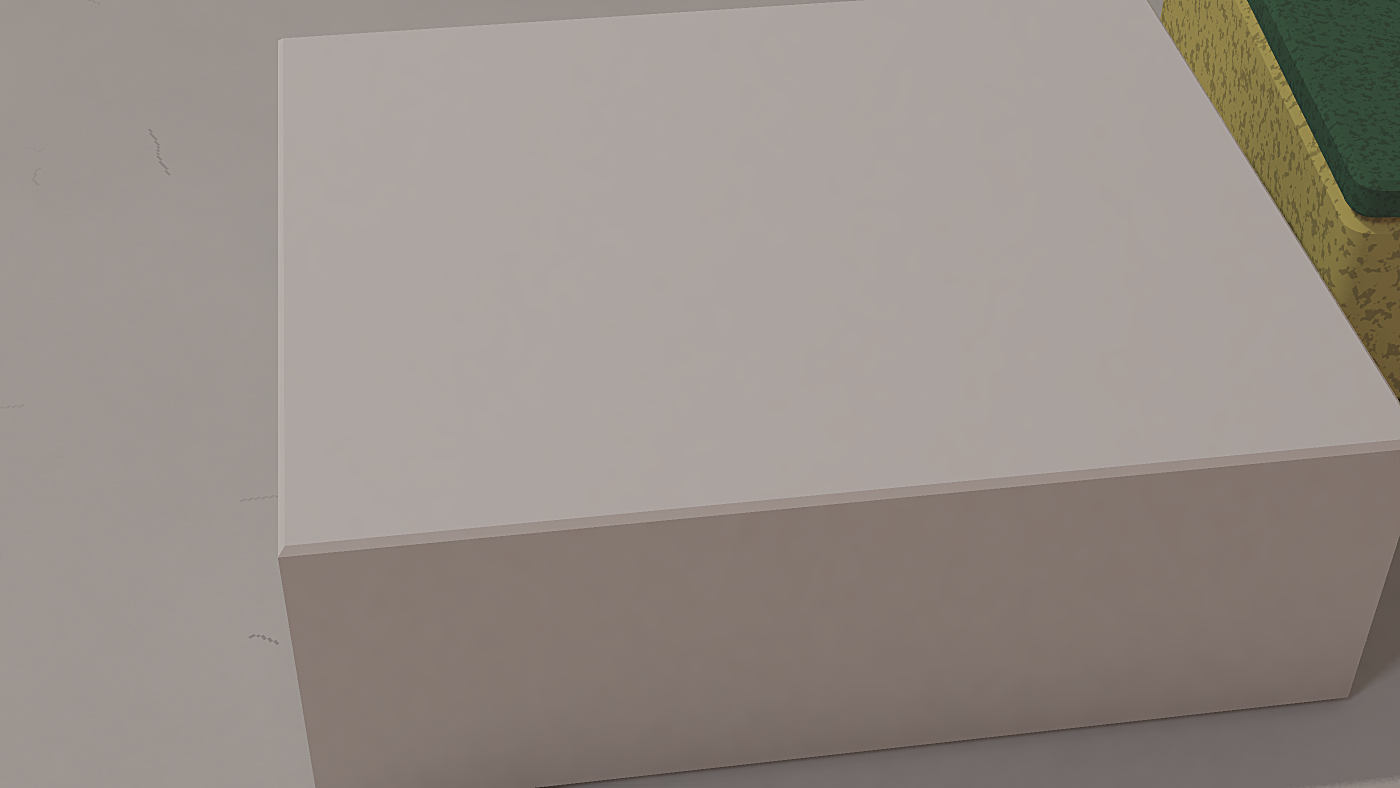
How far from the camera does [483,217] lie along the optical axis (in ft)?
0.856

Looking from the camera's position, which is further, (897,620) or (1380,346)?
(1380,346)

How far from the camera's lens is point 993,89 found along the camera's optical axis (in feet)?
0.936

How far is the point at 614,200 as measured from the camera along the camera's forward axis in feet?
0.866

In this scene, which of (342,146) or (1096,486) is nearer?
(1096,486)

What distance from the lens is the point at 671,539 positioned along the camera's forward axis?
223 millimetres

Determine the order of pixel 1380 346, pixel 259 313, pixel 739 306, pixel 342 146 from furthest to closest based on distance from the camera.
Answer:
1. pixel 259 313
2. pixel 1380 346
3. pixel 342 146
4. pixel 739 306

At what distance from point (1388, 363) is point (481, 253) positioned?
13.1 centimetres

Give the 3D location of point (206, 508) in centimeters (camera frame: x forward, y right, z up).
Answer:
(28.2, -6.6, -1.5)

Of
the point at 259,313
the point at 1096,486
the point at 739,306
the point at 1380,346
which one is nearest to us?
the point at 1096,486

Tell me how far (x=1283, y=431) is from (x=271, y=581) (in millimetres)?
128

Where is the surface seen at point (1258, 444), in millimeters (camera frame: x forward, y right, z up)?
(230, 61, -6)

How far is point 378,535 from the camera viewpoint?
21.7 cm

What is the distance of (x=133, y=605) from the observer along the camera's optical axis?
0.880 feet

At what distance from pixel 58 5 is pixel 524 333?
0.182 metres

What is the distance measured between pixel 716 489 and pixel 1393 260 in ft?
0.374

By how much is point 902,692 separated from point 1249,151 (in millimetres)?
123

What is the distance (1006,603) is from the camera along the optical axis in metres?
0.237

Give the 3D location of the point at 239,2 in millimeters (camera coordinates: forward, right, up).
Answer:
(385, -85, 72)

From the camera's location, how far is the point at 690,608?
0.755ft

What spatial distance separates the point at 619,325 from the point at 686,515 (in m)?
0.032

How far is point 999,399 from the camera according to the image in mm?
235
